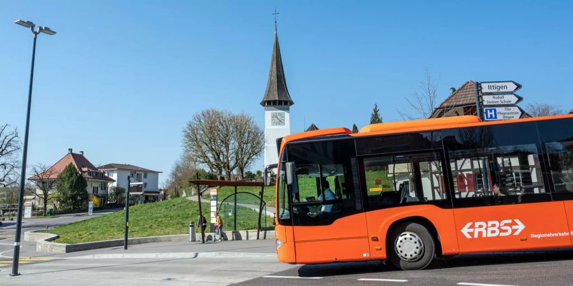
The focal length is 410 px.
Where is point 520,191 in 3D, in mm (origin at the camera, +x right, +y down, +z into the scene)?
(4940, 1028, 8555)

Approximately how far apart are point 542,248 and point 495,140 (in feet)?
7.92

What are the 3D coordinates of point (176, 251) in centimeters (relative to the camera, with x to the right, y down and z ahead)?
(-443, 438, 1627)

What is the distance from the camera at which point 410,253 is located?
8.61 m

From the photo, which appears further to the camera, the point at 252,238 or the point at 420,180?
the point at 252,238

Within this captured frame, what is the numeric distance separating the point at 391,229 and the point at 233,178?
61238mm

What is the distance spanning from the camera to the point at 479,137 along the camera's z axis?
9.02 meters

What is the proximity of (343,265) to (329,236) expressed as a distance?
6.32 feet

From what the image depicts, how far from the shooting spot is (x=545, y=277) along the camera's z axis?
7004 millimetres

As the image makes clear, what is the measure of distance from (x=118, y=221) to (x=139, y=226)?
5.80 m

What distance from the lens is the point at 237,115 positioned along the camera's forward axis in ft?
222

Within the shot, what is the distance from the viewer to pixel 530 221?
845 cm

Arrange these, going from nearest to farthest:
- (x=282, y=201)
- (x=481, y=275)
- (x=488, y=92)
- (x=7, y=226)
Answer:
1. (x=481, y=275)
2. (x=282, y=201)
3. (x=488, y=92)
4. (x=7, y=226)

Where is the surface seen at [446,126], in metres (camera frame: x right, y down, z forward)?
(3.63, -0.37, 9.19)

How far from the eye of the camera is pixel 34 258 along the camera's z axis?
18.2 meters

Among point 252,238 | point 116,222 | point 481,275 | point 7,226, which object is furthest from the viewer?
point 7,226

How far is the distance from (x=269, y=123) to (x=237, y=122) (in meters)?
14.2

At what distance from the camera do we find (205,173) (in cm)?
6494

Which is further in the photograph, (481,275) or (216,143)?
(216,143)

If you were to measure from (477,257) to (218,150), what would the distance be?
56.7 m

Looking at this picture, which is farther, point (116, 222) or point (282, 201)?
point (116, 222)

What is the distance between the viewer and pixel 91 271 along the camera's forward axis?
1198cm

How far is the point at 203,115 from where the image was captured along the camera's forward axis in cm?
6619
